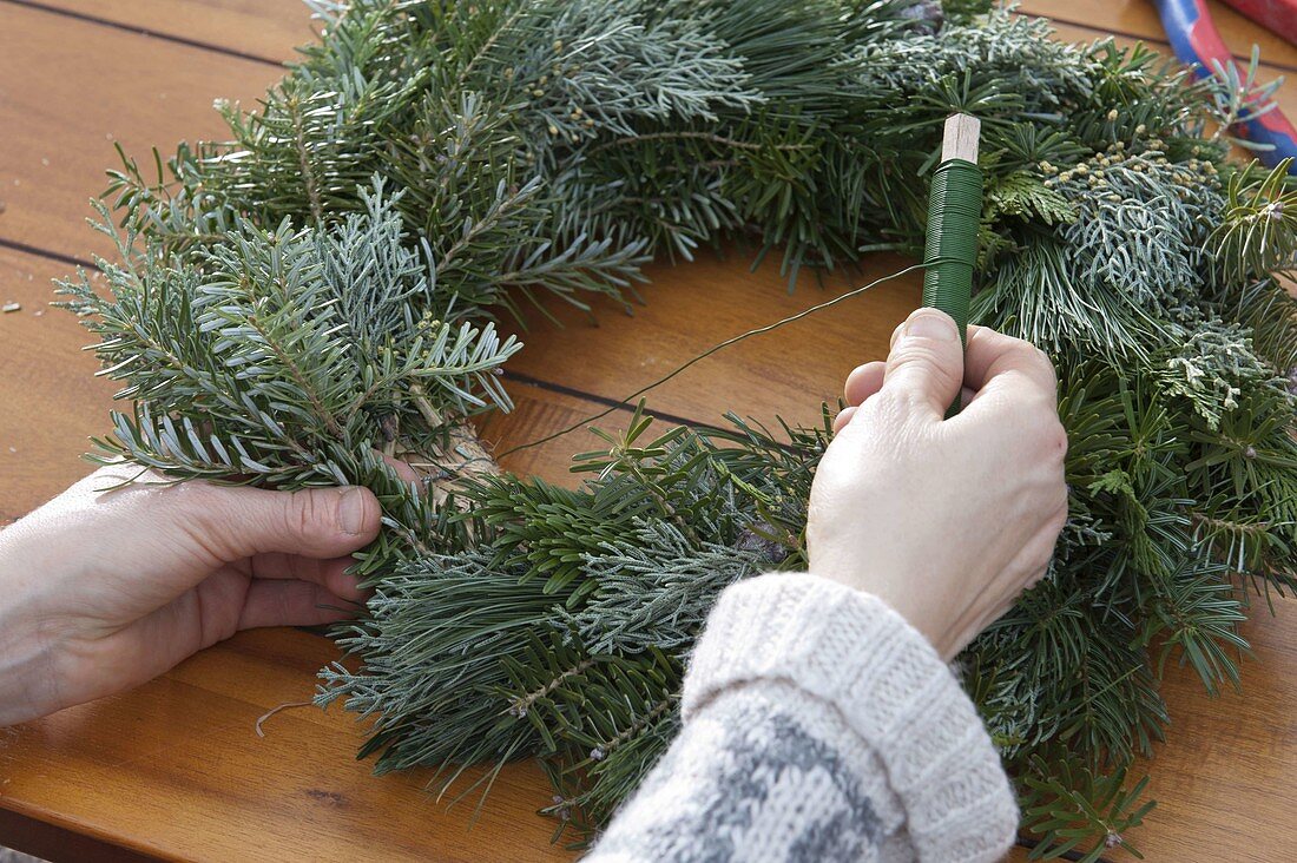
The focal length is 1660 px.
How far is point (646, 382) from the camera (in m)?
0.678
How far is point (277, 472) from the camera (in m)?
0.578
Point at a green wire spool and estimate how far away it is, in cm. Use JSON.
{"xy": [955, 226], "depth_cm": 57.8}
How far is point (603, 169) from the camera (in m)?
0.695
